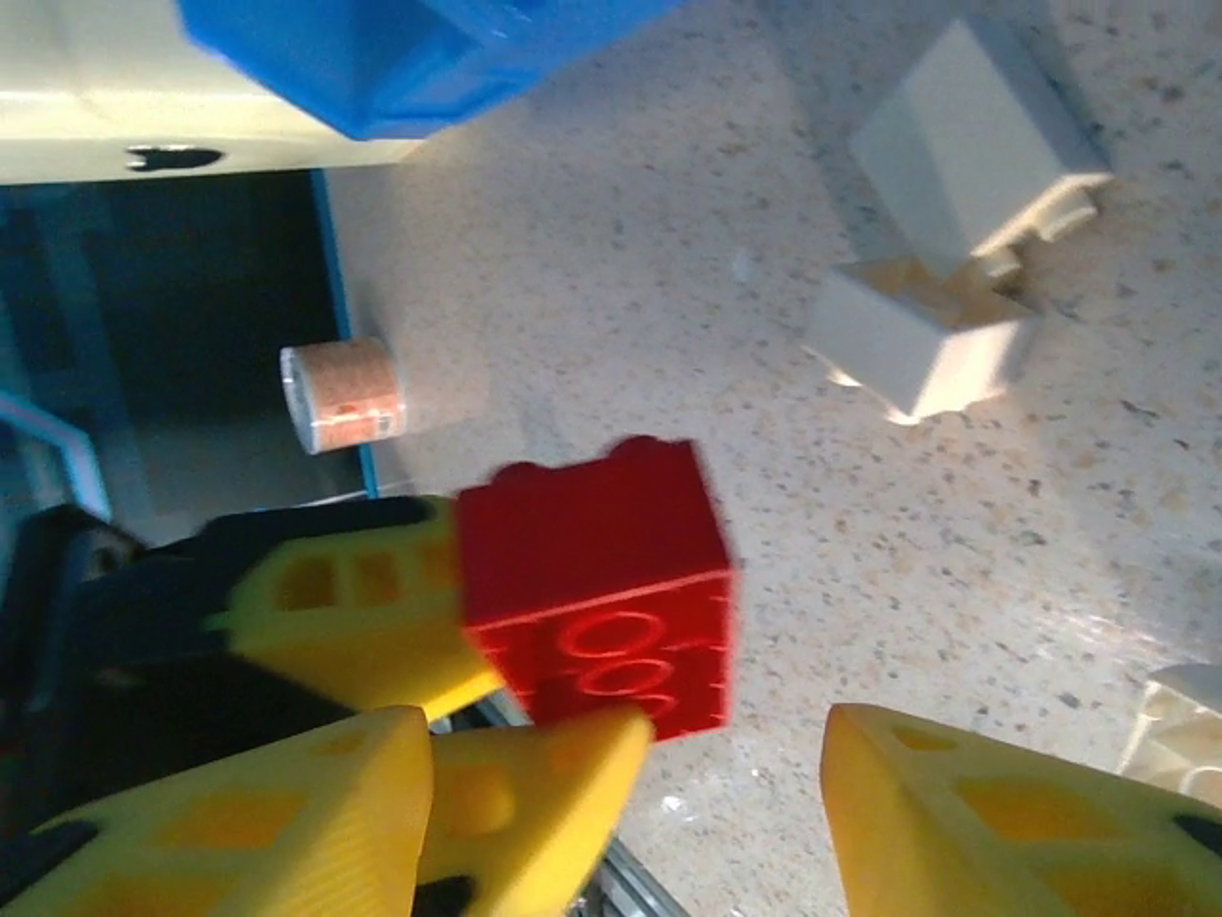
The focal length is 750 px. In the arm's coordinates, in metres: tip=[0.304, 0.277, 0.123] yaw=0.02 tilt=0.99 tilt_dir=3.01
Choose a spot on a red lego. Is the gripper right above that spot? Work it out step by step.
Red lego: pixel (596, 562)
Where the gripper would land: (1084, 528)
Gap right in the picture ≈ -0.002 m
Gap up in the picture ≈ 0.025 m (as if seen from straight overhead; perspective puts the point's pixel below the landing spot)
Picture right, in the arm's axes = (cos(yaw), sin(yaw)) = (cos(0.02), sin(0.02)) = (1.000, 0.020)
Picture up, in the arm's axes = (-sin(yaw), cos(yaw)) = (-0.020, 1.000)
Move = gap right × picture right + gap up × picture up = -0.002 × (1.000, 0.020) + 0.025 × (-0.020, 1.000) = (-0.003, 0.025) m
New position = tip + move = (0.304, 0.277) + (-0.003, 0.025) = (0.301, 0.302) m
Length of the move = √((-0.003)² + 0.025²) = 0.025 m
Lined up (within 0.02 m)? 0.025 ≥ 0.02, so no
